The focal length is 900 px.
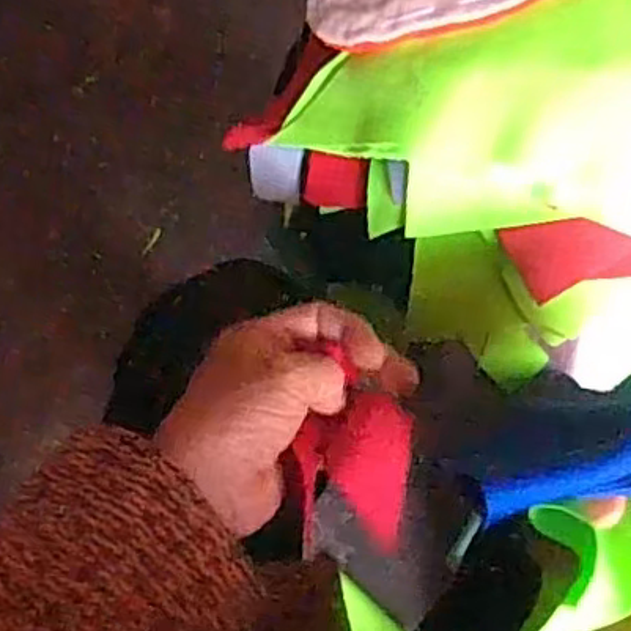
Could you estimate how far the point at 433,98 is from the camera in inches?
17.27

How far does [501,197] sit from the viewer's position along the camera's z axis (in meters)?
0.43

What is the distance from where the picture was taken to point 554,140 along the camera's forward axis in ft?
1.40

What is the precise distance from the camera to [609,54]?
0.42m

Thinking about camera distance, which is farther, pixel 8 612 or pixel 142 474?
pixel 142 474

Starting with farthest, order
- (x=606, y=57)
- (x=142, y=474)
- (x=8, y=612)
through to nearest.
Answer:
(x=606, y=57), (x=142, y=474), (x=8, y=612)

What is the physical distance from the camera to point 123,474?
0.33m

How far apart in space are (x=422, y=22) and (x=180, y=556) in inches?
10.81

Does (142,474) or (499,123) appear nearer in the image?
(142,474)

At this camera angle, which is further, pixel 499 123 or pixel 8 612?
pixel 499 123

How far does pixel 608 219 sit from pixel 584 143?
3.6cm

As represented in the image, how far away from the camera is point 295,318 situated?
0.40m

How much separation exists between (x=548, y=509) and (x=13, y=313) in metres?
0.72

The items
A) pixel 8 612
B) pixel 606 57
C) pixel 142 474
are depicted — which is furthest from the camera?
pixel 606 57

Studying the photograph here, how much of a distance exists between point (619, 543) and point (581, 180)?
6.70 inches

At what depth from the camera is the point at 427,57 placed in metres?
0.44

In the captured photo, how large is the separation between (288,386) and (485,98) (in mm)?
169

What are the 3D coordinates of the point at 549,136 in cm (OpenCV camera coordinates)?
(10.7, -8.0, 42.8)

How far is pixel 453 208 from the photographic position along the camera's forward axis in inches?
17.29

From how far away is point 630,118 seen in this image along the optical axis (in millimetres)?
420

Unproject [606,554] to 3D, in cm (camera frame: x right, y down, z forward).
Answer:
(11.7, 9.6, 35.3)

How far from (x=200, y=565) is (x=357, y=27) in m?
0.27

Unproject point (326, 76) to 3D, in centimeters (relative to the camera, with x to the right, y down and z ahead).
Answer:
(0.5, -11.8, 47.1)
